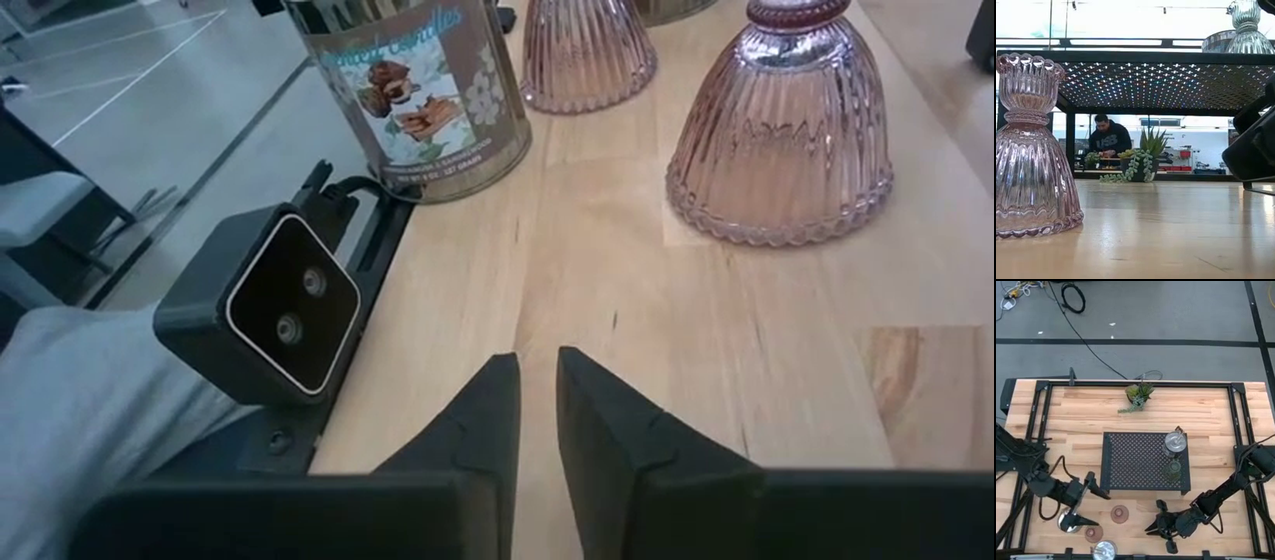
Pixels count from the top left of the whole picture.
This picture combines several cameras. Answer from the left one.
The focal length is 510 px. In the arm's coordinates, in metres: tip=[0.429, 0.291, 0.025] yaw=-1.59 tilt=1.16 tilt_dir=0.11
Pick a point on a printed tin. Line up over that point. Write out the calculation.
Printed tin: pixel (412, 79)
Spot straight below the gripper: (569, 444)
Offset right in the image ~ -0.034 m
Offset up in the image ~ 0.118 m
Image right, in the arm's axes = (cos(yaw), sin(yaw)) = (cos(-1.59), sin(-1.59)) = (-0.019, -1.000)
Image up, in the arm's axes = (-sin(yaw), cos(yaw)) = (1.000, -0.019)
Move = offset right * image right + offset up * image up = -0.034 * (-0.019, -1.000) + 0.118 * (1.000, -0.019) = (0.119, 0.032) m
New position = tip + move = (0.429, 0.291) + (0.119, 0.032) = (0.548, 0.323) m
Length of the move = sqrt(0.119**2 + 0.032**2) = 0.123 m
Already lined up (within 0.02 m)? 0.123 >= 0.02, so no
